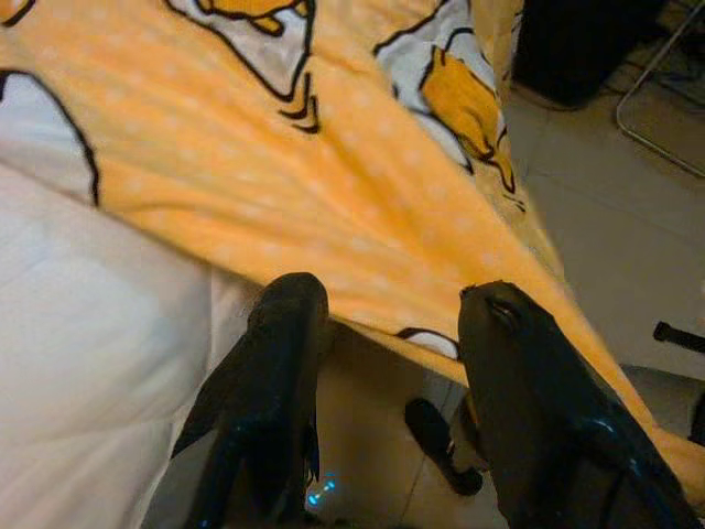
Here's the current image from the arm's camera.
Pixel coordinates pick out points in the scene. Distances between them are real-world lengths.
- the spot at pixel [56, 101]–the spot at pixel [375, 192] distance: 21.9 cm.
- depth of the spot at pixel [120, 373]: 26.2 cm.
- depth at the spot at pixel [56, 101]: 28.8 cm.
